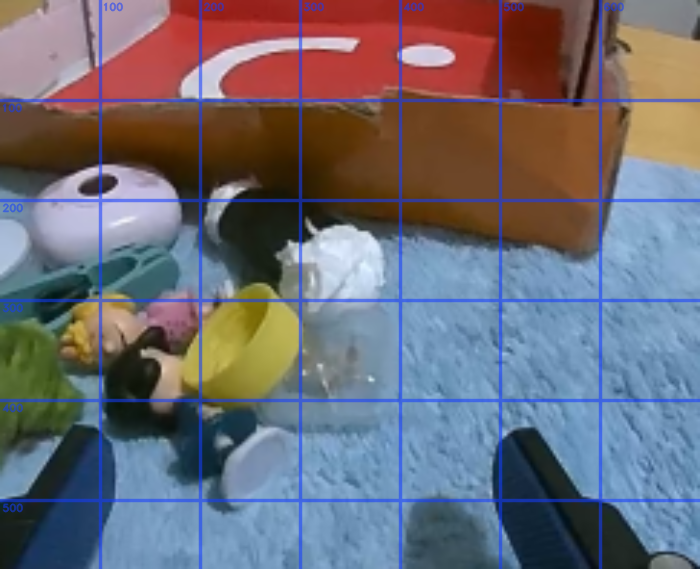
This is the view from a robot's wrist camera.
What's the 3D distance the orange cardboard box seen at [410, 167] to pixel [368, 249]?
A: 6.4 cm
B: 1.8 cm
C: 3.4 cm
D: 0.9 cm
C
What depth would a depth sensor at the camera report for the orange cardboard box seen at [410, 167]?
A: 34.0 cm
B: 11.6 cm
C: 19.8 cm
C
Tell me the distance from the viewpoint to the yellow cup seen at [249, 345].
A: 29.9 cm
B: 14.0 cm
B
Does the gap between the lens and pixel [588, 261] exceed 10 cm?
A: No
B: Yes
B
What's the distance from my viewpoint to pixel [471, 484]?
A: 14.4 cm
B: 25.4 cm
A
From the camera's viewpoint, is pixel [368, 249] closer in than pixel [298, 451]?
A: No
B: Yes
A
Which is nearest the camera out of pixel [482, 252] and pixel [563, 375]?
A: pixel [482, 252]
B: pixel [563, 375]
B
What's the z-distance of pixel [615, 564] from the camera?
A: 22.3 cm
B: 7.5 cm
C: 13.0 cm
B
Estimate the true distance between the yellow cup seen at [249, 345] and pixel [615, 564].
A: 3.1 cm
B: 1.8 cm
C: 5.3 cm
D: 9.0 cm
D
